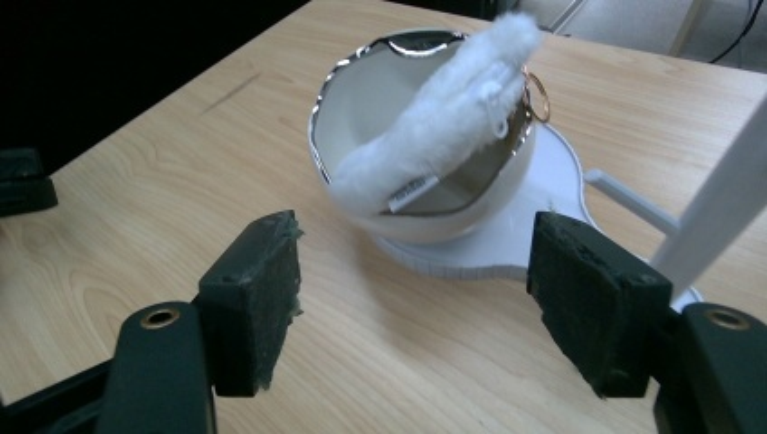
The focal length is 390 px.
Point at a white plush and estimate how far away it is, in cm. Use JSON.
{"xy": [451, 122], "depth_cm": 16.2}
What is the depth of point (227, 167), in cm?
36.5
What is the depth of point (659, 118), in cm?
32.0
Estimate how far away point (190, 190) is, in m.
0.352
